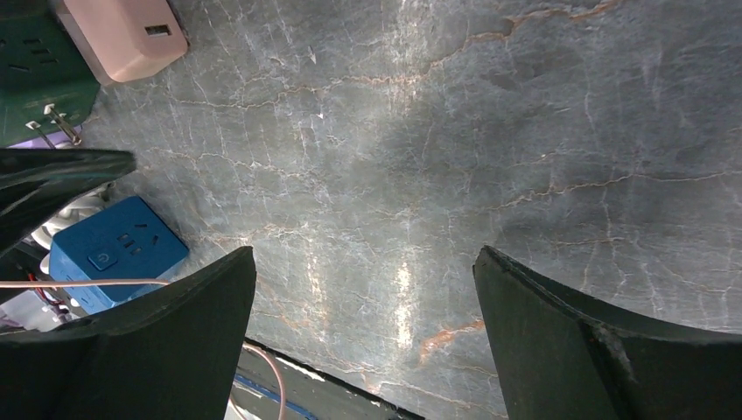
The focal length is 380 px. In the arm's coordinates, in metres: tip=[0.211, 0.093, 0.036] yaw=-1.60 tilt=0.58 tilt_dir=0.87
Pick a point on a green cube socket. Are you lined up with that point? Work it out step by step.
Green cube socket: pixel (47, 76)
Going straight down, the gripper lands at: (397, 215)
Offset right in the image ≈ -0.198 m
Offset up in the image ≈ 0.049 m
Image right, in the arm's axes = (cos(yaw), sin(yaw)) = (cos(-1.60), sin(-1.60)) = (-0.029, -1.000)
Image up, in the arm's axes = (-sin(yaw), cos(yaw)) = (1.000, -0.029)
Move = offset right × image right + offset up × image up = -0.198 × (-0.029, -1.000) + 0.049 × (1.000, -0.029) = (0.055, 0.197) m
Goal = tip + move = (0.211, 0.093) + (0.055, 0.197) = (0.266, 0.290) m
Distance to move = √(0.055² + 0.197²) = 0.205 m
Lined up (within 0.02 m)? 0.205 ≥ 0.02, so no
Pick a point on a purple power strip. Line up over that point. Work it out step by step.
Purple power strip: pixel (58, 137)
Going straight down, the gripper lands at: (397, 215)
Offset right in the image ≈ -0.245 m
Offset up in the image ≈ 0.003 m
Image right, in the arm's axes = (cos(yaw), sin(yaw)) = (cos(-1.60), sin(-1.60)) = (-0.029, -1.000)
Image up, in the arm's axes = (-sin(yaw), cos(yaw)) = (1.000, -0.029)
Move = offset right × image right + offset up × image up = -0.245 × (-0.029, -1.000) + 0.003 × (1.000, -0.029) = (0.010, 0.245) m
Goal = tip + move = (0.211, 0.093) + (0.010, 0.245) = (0.221, 0.338) m
Distance to move = √(0.010² + 0.245²) = 0.245 m
Lined up before the move (within 0.02 m)? 0.245 ≥ 0.02, so no
